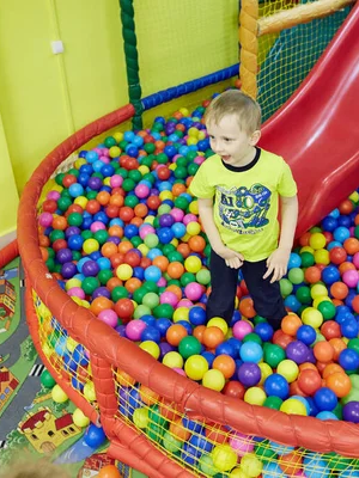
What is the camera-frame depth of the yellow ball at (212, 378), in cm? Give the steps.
Edge pixels: (203, 375), (225, 384)
True span parallel to the image plane ≈ 8.8 cm
Apparent span = sqrt((225 - 203)^2 + (384 - 375)^2) = 24 px
Focal length ≈ 590 px
Distance from the camera = focal length * true span / apparent span = 590 * 8.8 / 24 = 216.3 cm
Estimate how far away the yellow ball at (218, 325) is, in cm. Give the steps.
Edge pixels: (207, 321), (228, 330)
True span parallel to the image plane ≈ 9.7 cm
Apparent span = sqrt((228 - 207)^2 + (330 - 321)^2) = 23 px
Distance from the camera = focal length * true span / apparent span = 590 * 9.7 / 23 = 248.8 cm
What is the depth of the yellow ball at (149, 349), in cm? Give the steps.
Edge pixels: (140, 343), (159, 357)
True span parallel to the image plane ≈ 9.8 cm
Apparent span = sqrt((159 - 140)^2 + (357 - 343)^2) = 24 px
Distance from the camera = focal length * true span / apparent span = 590 * 9.8 / 24 = 240.9 cm
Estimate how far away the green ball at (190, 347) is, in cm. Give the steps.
Edge pixels: (177, 346), (202, 346)
True span parallel to the image plane ≈ 9.9 cm
Apparent span = 202 - 177 = 25 px
Distance from the camera = focal length * true span / apparent span = 590 * 9.9 / 25 = 233.6 cm
